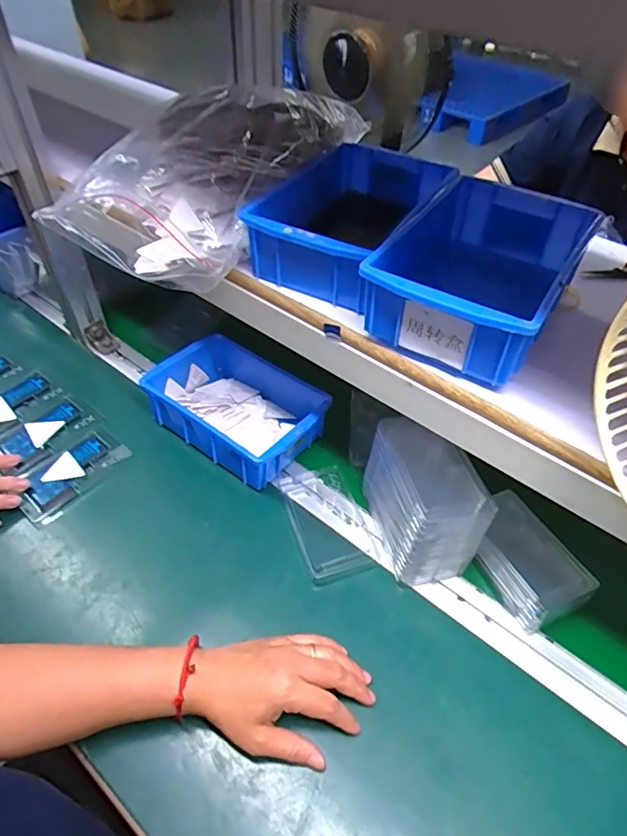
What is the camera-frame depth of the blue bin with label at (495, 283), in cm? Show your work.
Edge pixels: (517, 188), (426, 363)
Real size parallel to the image plane ≈ 16.6 cm
Size in the image = √((517 - 426)² + (363 - 188)²) = 197 px
Focal length ≈ 530 px
Depth = focal length × real size / size in the image = 530 × 16.6 / 197 = 44.7 cm
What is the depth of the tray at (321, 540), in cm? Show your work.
Edge pixels: (294, 463), (339, 579)
Real size parallel to the image plane ≈ 13.6 cm
Size in the image = √((339 - 294)² + (579 - 463)²) = 124 px
Depth = focal length × real size / size in the image = 530 × 13.6 / 124 = 58.1 cm
